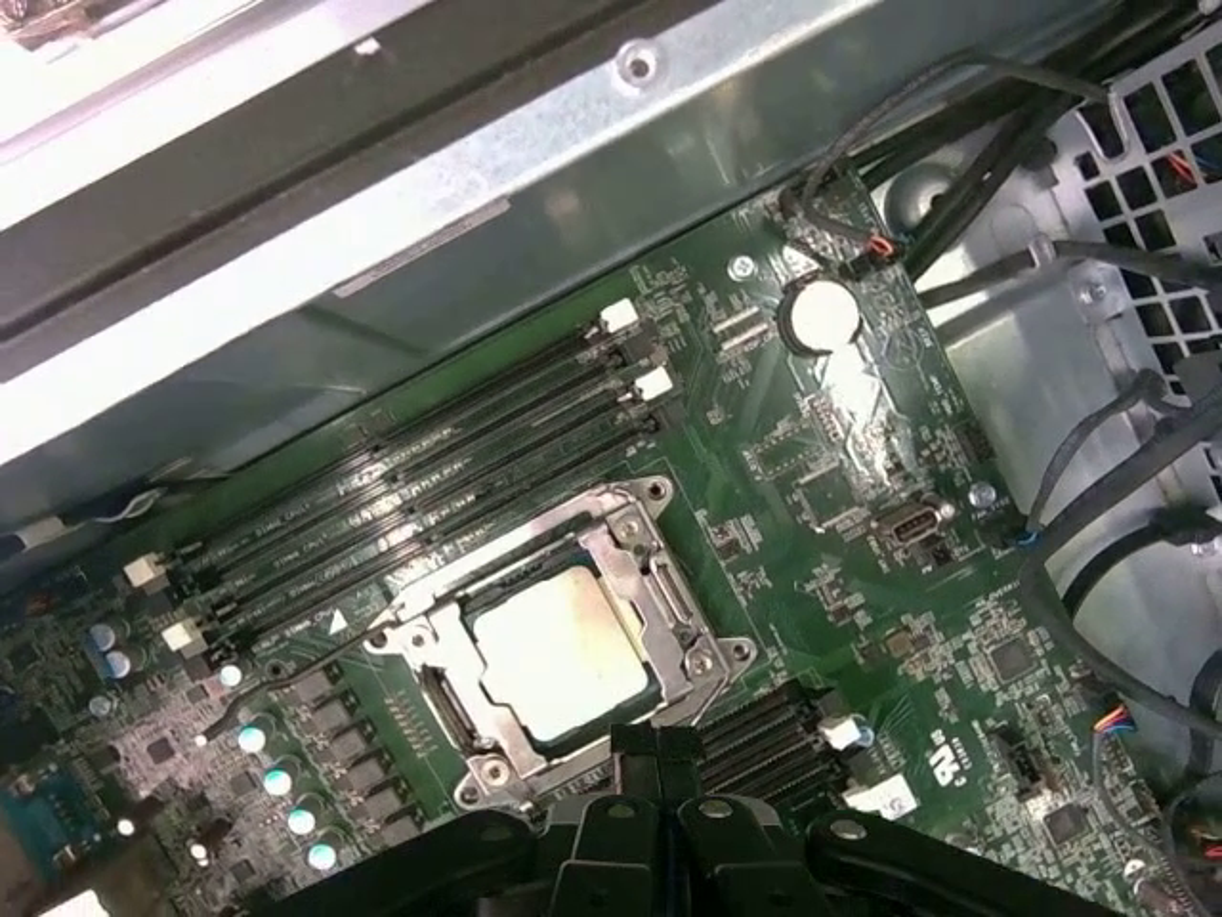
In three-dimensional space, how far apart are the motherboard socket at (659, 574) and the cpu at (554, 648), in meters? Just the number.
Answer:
0.038
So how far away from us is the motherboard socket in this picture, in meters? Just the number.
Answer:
0.225
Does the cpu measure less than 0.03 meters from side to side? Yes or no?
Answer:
no
